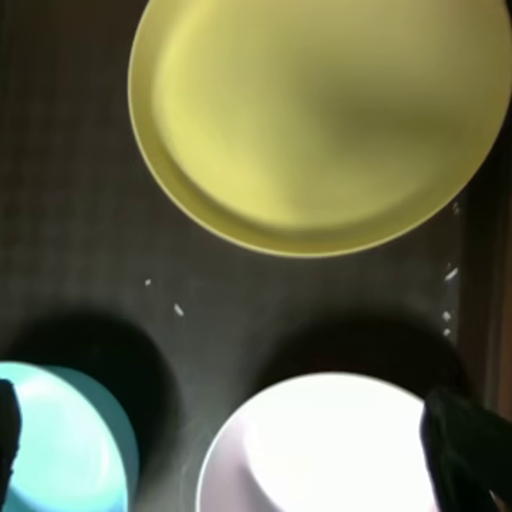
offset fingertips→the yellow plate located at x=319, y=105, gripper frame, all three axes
Right by 5.3 cm; up by 4.2 cm; forward by 17.8 cm.

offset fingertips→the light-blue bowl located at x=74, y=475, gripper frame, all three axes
Left by 7.9 cm; down by 14.9 cm; forward by 11.0 cm.

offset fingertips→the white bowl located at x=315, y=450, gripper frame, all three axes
Right by 5.0 cm; down by 11.6 cm; forward by 9.9 cm.

